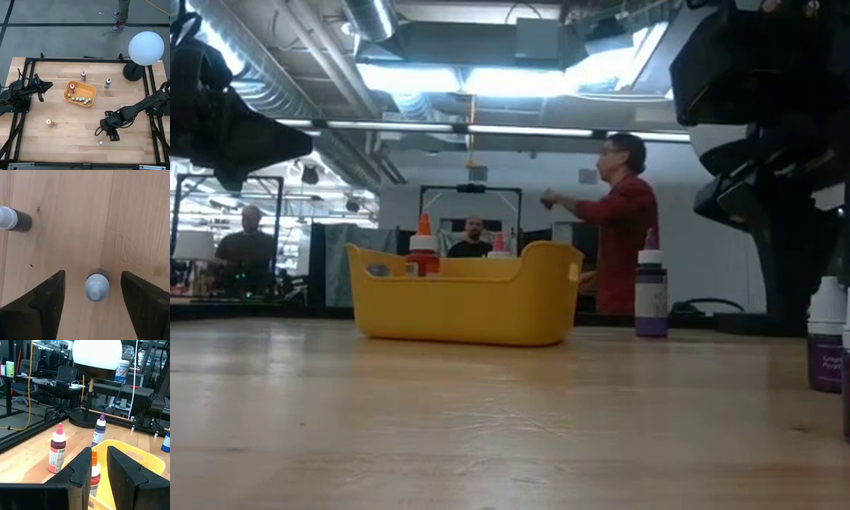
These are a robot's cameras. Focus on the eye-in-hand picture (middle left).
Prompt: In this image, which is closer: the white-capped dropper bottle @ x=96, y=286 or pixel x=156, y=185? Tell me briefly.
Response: The white-capped dropper bottle @ x=96, y=286.

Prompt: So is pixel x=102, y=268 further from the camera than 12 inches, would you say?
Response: No.

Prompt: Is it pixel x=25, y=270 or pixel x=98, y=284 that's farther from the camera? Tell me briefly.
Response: It's pixel x=25, y=270.

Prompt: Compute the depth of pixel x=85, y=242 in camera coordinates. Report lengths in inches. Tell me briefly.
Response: 5.5 inches, roughly.

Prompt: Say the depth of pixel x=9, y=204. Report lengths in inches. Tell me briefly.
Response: The depth is 5.9 inches.

